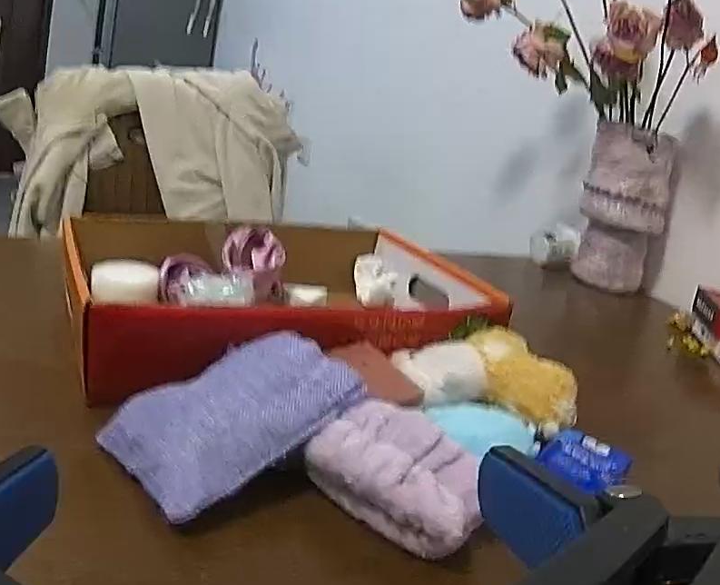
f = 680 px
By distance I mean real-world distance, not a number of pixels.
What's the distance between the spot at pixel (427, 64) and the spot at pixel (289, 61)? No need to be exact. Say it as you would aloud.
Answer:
Eighty-eight centimetres
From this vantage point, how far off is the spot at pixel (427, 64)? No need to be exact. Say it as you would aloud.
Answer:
One hundred fifty-three centimetres
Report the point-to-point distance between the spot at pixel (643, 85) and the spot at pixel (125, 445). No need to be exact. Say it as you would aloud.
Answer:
Eighty-eight centimetres
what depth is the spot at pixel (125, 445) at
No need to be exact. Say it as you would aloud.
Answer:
Thirty-four centimetres
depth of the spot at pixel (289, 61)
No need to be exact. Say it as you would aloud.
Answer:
Two hundred twenty-seven centimetres
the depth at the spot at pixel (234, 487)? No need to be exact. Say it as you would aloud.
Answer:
Thirty-three centimetres
